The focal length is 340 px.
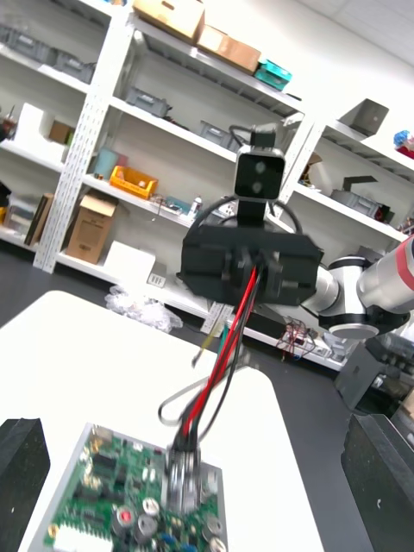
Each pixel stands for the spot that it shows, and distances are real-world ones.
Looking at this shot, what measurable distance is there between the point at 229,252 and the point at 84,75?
2488 millimetres

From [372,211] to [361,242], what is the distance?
0.46 metres

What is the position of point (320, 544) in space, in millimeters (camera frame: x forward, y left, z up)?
(595, -207, -481)

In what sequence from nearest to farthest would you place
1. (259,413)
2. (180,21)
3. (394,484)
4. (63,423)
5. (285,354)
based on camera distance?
(394,484) → (63,423) → (259,413) → (180,21) → (285,354)

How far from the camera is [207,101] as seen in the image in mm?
2571

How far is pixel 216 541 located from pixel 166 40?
100.30 inches

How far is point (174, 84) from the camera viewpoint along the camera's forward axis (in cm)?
252.2

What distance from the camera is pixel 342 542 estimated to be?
4.787 ft

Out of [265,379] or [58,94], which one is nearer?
[265,379]

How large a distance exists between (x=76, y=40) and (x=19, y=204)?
1258mm

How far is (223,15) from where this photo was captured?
244.9 cm

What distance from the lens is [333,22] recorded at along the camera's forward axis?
254.2 cm

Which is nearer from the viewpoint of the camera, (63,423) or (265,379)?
(63,423)

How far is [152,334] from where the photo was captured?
102.8 centimetres

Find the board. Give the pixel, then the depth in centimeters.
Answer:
[113,504], 35.5 centimeters

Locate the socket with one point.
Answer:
(181, 479)

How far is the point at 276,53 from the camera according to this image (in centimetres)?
255.4

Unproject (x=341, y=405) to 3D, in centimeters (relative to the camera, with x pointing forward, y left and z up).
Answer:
(263.3, -107.9, -102.9)

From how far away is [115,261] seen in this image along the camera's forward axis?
8.450 feet
